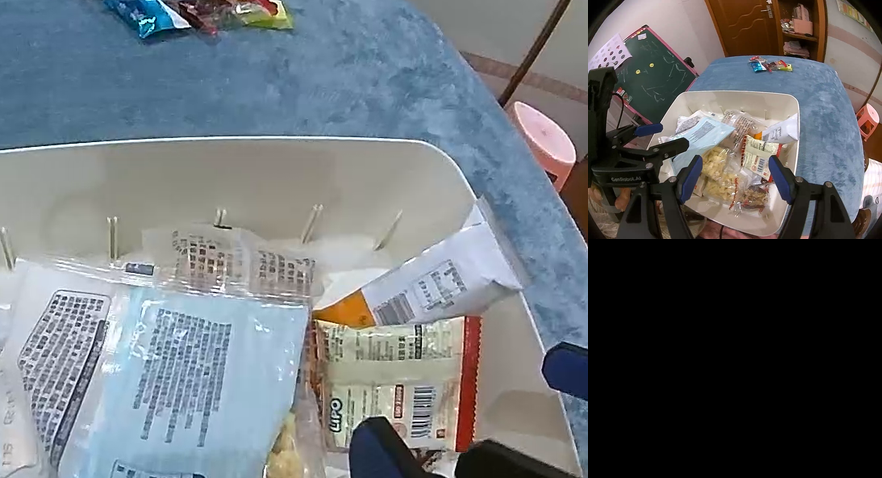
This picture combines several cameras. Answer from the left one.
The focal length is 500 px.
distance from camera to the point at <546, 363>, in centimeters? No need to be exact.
18 cm.
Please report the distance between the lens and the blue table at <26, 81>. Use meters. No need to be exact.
0.33 m.
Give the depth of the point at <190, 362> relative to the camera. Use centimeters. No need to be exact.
18 cm.
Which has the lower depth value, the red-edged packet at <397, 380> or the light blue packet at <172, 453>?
The light blue packet.
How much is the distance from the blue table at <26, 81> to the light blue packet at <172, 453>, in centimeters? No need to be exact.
32 cm.
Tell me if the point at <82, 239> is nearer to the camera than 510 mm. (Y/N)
Y.
